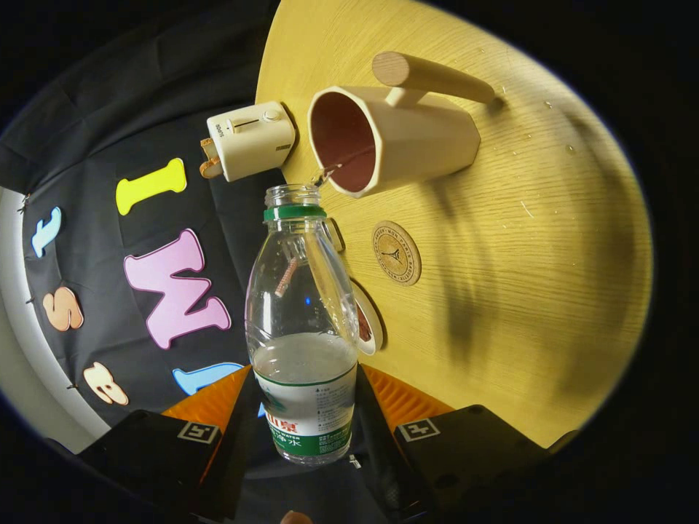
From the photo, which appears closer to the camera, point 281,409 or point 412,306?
point 281,409

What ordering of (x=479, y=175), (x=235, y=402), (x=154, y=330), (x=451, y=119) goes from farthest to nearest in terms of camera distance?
(x=154, y=330) > (x=479, y=175) > (x=451, y=119) > (x=235, y=402)

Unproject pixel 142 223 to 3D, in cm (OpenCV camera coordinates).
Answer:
(-62.9, -14.9, 52.3)

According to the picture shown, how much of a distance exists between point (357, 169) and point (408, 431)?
17.9 centimetres

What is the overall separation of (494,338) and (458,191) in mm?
165

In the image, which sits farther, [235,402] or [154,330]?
[154,330]

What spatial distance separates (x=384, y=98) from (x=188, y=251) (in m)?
0.669

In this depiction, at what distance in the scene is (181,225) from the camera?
1.858 ft

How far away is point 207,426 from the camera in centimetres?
5.6

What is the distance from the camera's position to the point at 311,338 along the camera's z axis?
0.100 metres

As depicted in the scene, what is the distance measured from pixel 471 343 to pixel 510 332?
0.060 meters

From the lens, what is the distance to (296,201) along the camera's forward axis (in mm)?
105

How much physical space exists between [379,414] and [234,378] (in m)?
0.083

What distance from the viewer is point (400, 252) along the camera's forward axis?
0.301m

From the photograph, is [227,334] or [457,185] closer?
[457,185]

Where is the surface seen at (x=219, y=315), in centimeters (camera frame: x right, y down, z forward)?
(-35.8, 17.1, 57.8)

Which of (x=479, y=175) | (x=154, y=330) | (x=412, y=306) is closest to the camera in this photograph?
(x=479, y=175)

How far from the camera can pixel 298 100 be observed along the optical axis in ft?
1.127

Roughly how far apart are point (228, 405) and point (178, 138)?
0.952m

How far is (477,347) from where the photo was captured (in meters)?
0.223

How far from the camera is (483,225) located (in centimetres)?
18.2

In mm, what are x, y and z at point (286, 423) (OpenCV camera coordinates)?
(-30, 100, 97)

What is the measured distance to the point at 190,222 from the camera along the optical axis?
57.6 cm
